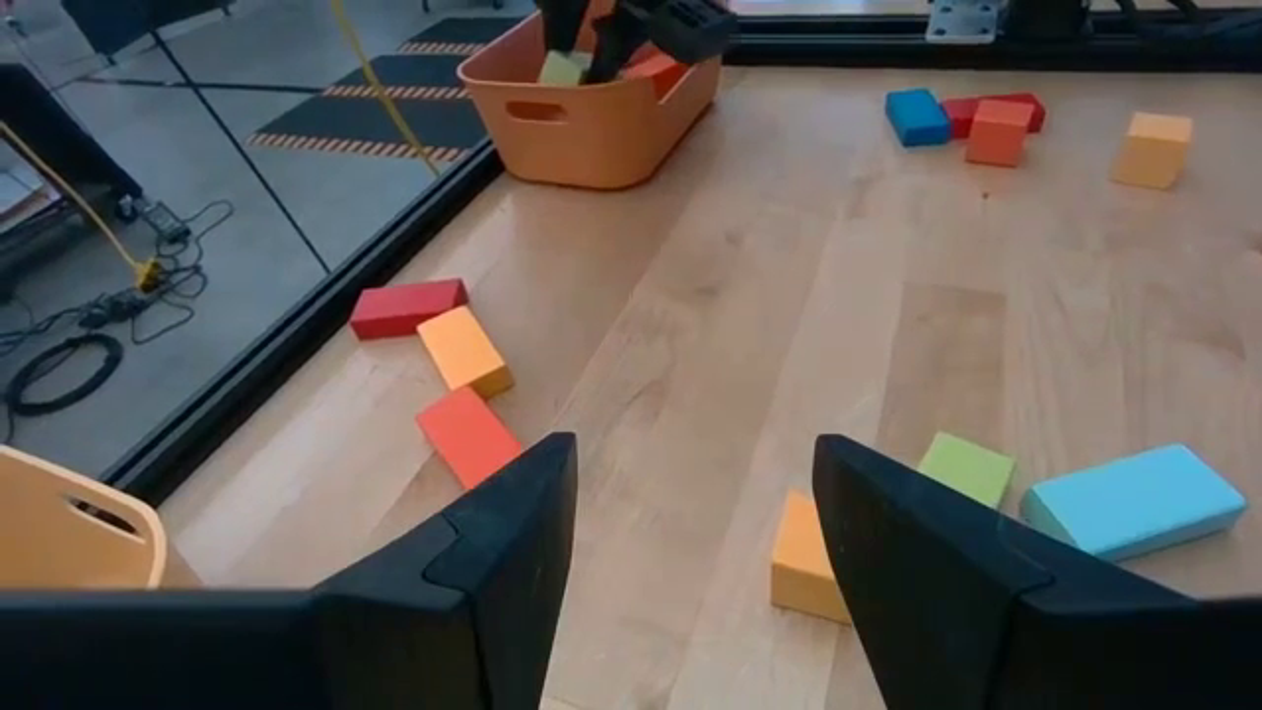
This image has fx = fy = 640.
grip width for the orange block @ (462, 352) ... 2.9 cm
required jaw opening for the orange cube @ (1000, 121) ... 3.1 cm
farther object (the orange cube @ (1000, 121) | the orange block @ (462, 352)) ... the orange cube
the small light-blue block @ (1132, 505) camera distance ... 21.5 cm
